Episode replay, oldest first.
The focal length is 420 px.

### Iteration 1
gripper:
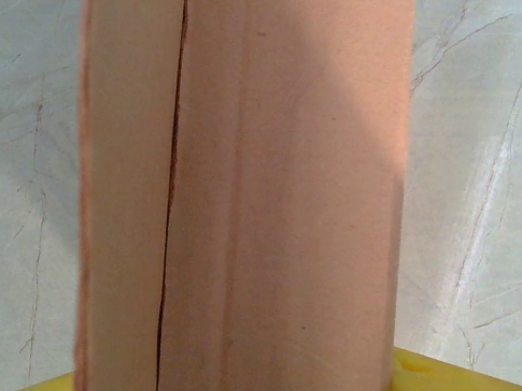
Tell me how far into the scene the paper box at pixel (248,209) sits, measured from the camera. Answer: approximately 0.068 m
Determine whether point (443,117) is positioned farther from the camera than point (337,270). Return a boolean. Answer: true

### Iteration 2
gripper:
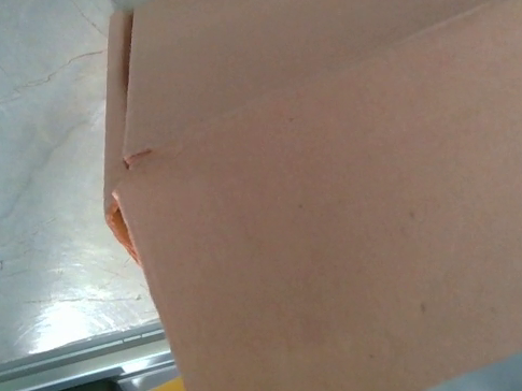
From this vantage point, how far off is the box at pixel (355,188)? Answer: approximately 0.061 m
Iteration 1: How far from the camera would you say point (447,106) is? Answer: approximately 0.172 m
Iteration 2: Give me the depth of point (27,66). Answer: approximately 0.139 m
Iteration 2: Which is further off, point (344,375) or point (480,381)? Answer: point (480,381)
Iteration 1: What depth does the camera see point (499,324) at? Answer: approximately 0.167 m
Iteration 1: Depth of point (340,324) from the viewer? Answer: approximately 0.067 m
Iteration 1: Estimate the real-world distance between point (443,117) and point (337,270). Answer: approximately 0.129 m
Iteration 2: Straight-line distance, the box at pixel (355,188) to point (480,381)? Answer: approximately 0.475 m
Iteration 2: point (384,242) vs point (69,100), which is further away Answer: point (69,100)
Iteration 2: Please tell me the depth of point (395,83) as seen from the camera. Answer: approximately 0.061 m
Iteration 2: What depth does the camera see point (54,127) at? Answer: approximately 0.154 m
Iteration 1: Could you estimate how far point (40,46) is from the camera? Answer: approximately 0.177 m
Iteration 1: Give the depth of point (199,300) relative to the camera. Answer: approximately 0.068 m
